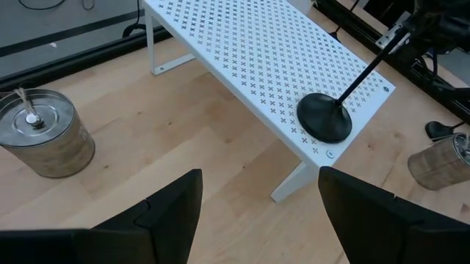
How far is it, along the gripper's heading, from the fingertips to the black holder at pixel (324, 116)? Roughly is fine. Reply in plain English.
Projected onto the approach axis, the distance from the fingertips to the black holder at pixel (324, 116) comes to 0.16 m.
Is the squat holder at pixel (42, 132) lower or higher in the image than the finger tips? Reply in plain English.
In the image, the squat holder at pixel (42, 132) appears higher than the finger tips.
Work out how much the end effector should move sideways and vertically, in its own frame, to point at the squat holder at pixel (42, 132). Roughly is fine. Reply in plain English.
The sideways and vertical offset from the gripper's axis to the squat holder at pixel (42, 132) is 0.22 m to the left and 0.03 m down.
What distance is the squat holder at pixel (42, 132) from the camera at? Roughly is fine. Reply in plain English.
Seen from the camera, the squat holder at pixel (42, 132) lies at a depth of 0.25 m.
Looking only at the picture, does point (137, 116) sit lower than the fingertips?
No.
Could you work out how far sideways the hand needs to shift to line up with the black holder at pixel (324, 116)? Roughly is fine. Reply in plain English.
The sideways correction needed to align the end effector with the black holder at pixel (324, 116) is 0.09 m to the right.
